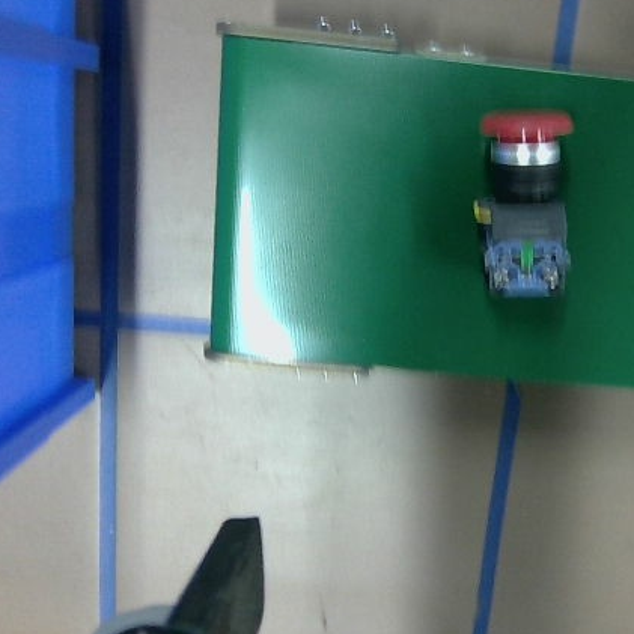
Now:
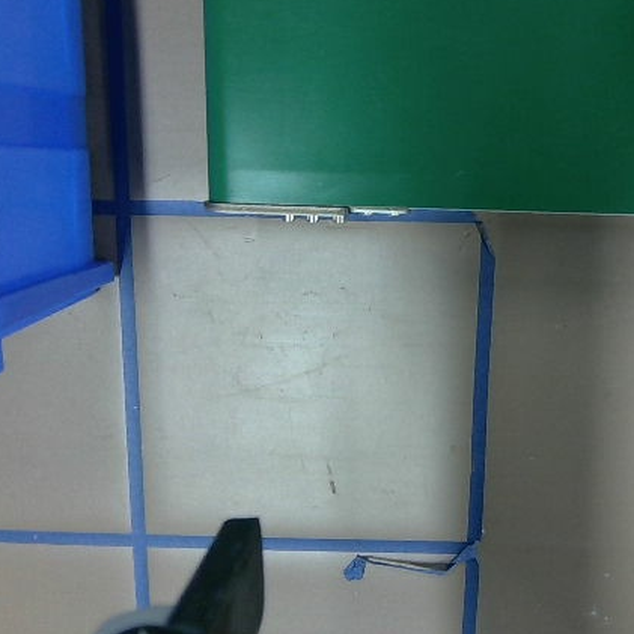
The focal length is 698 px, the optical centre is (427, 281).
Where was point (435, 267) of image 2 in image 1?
[454, 403]
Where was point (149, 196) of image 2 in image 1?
[140, 309]
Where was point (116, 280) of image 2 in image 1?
[97, 397]
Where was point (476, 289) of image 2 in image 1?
[496, 430]
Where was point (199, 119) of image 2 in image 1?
[201, 230]
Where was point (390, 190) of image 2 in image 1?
[417, 352]
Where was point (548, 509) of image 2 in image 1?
out of view
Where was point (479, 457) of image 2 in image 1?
[485, 601]
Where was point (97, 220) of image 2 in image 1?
[78, 332]
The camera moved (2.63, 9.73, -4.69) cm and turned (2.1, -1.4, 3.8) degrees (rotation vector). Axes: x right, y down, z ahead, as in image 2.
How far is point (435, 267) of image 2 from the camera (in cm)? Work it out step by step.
Same point in image 1: (454, 403)
Lens distortion: small
Without the rotation = (454, 403) rotated by (-2.1, 1.4, -3.8) degrees = (480, 427)
Shift in y = 427 - 267 = 160 px
Pixels from centre = 427 - 281 = 146 px
Depth = (focal length * move down - pixels from centre * move ahead) / shift = (698 * 9.73 - 146 * (-4.69)) / 160 = (6791.54 - (-684.74)) / 160 = 7476.28 / 160 = 46.7 cm
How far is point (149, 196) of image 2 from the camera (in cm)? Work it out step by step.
Same point in image 1: (140, 309)
Lens distortion: small
Without the rotation = (140, 309) rotated by (-2.1, 1.4, -3.8) degrees = (162, 353)
Shift in y = 353 - 196 = 157 px
Pixels from centre = 353 - 281 = 72 px
Depth = (focal length * move down - pixels from centre * move ahead) / shift = (698 * 9.73 - 72 * (-4.69)) / 157 = (6791.54 - (-337.68)) / 157 = 7129.22 / 157 = 45.4 cm
